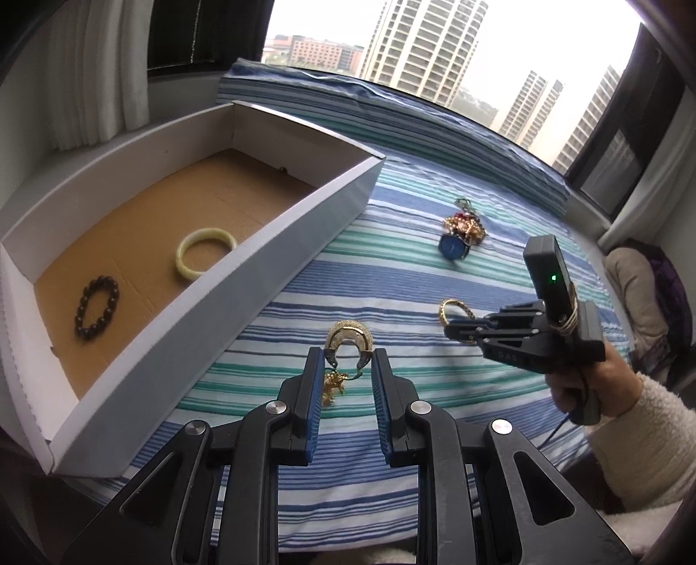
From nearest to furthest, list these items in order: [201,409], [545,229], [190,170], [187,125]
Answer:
[201,409]
[187,125]
[190,170]
[545,229]

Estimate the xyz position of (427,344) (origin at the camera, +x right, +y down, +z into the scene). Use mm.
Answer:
(96, 67, 301)

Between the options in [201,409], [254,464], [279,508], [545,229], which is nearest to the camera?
[254,464]

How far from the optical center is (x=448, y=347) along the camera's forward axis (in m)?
0.31

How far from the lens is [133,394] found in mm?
124

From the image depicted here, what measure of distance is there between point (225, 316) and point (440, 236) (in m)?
0.37

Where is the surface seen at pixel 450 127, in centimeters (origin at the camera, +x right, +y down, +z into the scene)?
(28.4, -43.3, 59.0)

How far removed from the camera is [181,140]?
0.34 meters

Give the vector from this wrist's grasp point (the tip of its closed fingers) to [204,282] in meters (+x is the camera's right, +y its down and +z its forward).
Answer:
(-0.095, -0.038, 0.034)

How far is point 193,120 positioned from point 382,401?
18.80 inches

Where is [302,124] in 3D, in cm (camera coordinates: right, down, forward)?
(-6.6, -25.1, 35.3)

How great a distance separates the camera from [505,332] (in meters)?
0.23

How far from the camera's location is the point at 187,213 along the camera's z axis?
32.2 centimetres

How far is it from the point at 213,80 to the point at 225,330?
2.122 ft

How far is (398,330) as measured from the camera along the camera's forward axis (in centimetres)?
30.3

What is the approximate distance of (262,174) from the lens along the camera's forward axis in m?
0.41

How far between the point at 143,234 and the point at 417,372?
0.39 metres

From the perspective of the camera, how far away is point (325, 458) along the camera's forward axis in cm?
20.1

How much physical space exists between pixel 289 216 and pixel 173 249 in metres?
0.18

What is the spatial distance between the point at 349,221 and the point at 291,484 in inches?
13.13

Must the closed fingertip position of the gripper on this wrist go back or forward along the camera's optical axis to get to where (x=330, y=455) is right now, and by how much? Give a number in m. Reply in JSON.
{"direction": "forward", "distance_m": 0.073}

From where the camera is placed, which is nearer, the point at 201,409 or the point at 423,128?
the point at 201,409

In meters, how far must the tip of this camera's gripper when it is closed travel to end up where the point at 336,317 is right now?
0.16

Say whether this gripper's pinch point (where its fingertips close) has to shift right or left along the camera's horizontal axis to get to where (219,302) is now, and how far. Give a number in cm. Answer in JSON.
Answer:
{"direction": "left", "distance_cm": 9.2}

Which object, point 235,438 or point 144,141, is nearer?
point 235,438

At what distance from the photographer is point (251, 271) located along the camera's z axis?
20.3 cm

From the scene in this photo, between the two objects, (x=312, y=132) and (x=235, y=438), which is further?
(x=312, y=132)
